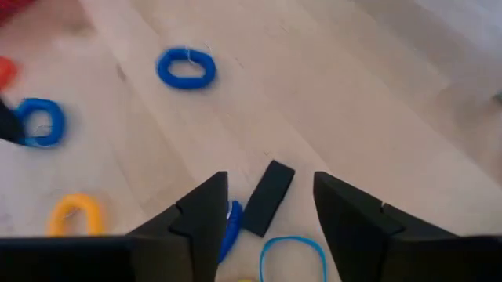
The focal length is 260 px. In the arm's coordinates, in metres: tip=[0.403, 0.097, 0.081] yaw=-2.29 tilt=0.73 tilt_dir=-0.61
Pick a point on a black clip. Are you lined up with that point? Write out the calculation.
Black clip: pixel (267, 198)
Spot straight below the gripper: (275, 204)
Error right in the image ≈ -0.005 m
Error up in the image ≈ 0.005 m
Image right, in the arm's axes = (cos(yaw), sin(yaw)) = (cos(-2.29), sin(-2.29)) = (-0.659, -0.752)
Image up, in the arm's axes = (-sin(yaw), cos(yaw)) = (0.752, -0.659)
Move = error right * image right + error up * image up = -0.005 * (-0.659, -0.752) + 0.005 * (0.752, -0.659) = (0.007, 0.000) m
New position = tip + move = (0.403, 0.097) + (0.007, 0.000) = (0.410, 0.097) m
Length of the move = sqrt(0.007^2 + 0.000^2) = 0.007 m
Lined up (within 0.02 m)? 0.007 < 0.02, so yes
